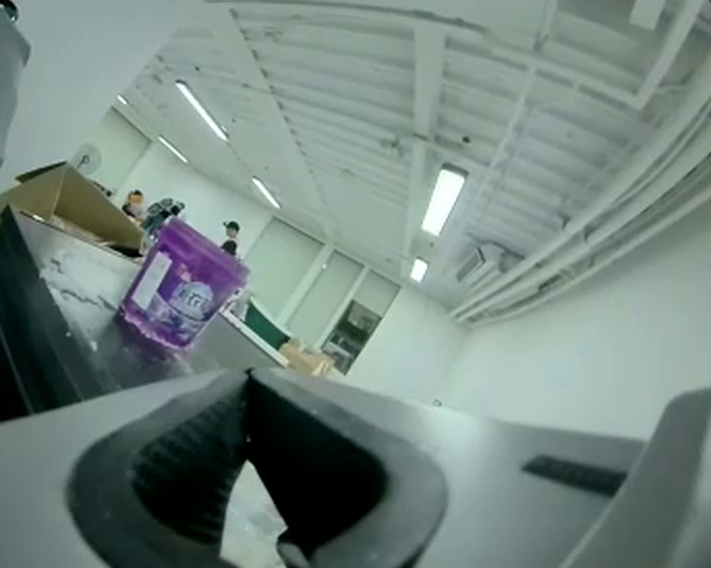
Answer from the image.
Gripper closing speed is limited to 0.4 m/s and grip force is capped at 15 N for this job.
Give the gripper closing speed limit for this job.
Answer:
0.4 m/s
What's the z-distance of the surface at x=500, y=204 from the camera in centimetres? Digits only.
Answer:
276
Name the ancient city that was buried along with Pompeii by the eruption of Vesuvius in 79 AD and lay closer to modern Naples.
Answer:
Herculaneum
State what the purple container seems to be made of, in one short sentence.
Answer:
It seems to be made of translucent plastic.
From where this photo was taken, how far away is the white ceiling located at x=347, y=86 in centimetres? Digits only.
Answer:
222
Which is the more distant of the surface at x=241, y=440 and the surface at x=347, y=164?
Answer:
surface at x=347, y=164
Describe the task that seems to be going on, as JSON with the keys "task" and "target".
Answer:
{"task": "possibly reaching for or handling a container on a table", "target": "purple tub"}
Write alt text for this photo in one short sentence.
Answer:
A tilted wrist-camera view of a purple tub on a table in a bright room with a white beamed ceiling.
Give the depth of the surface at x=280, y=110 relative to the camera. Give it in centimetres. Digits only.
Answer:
293
